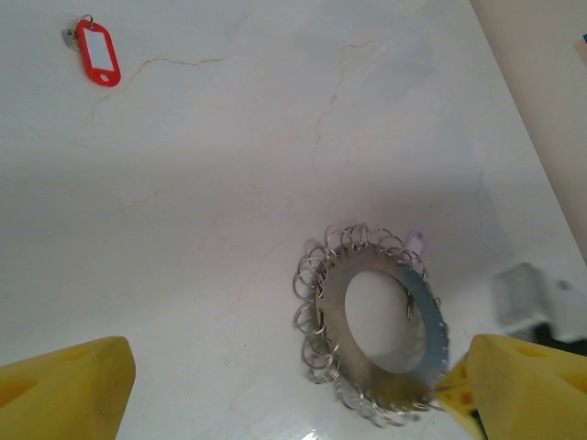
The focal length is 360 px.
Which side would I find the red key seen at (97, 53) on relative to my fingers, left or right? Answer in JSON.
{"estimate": "left"}
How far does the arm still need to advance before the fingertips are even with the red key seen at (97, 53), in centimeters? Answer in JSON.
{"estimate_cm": 19.4}
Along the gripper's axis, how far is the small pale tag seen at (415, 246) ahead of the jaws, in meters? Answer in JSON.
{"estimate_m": 0.257}
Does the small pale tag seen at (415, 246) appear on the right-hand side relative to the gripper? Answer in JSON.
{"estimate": true}
